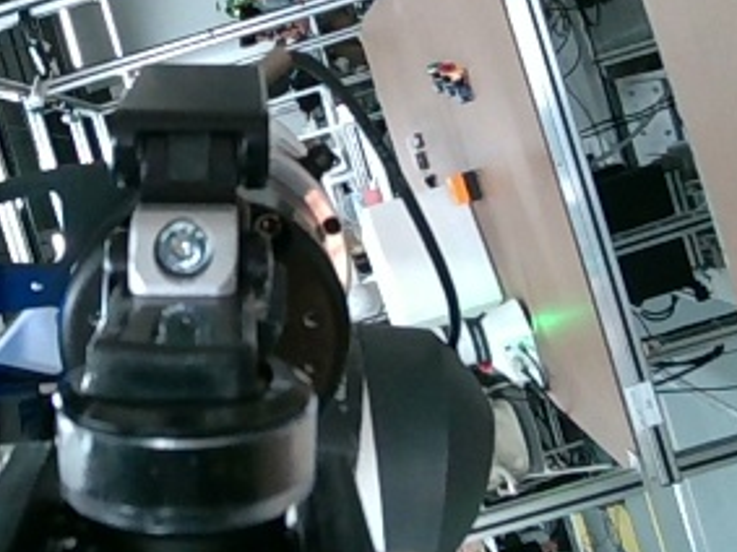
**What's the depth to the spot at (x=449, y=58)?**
About 2.50 m.

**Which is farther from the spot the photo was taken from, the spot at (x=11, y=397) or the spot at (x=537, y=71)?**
The spot at (x=537, y=71).

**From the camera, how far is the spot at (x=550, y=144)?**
About 1.86 m.

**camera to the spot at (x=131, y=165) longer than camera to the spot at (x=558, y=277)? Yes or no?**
No.

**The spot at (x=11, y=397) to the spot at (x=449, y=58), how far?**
About 2.31 m.

